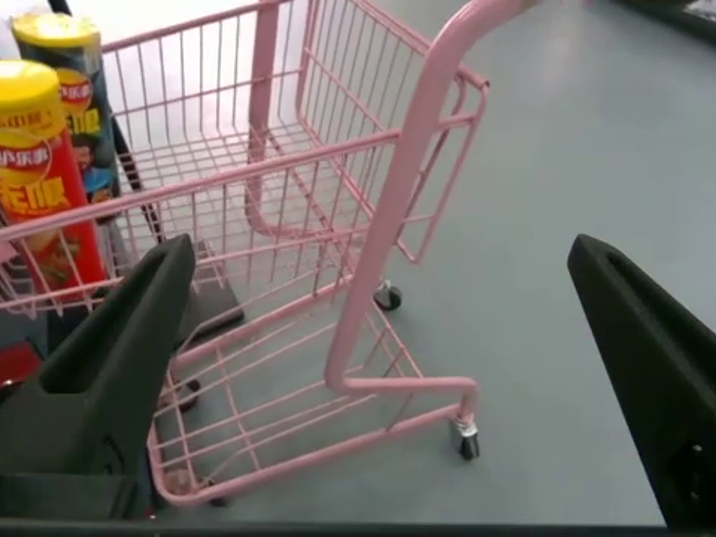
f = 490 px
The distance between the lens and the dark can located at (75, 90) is 450 millimeters.
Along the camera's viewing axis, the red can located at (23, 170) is 368 millimeters out.
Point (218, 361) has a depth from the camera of 1071 millimeters.
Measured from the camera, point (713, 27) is 2220 millimeters away.
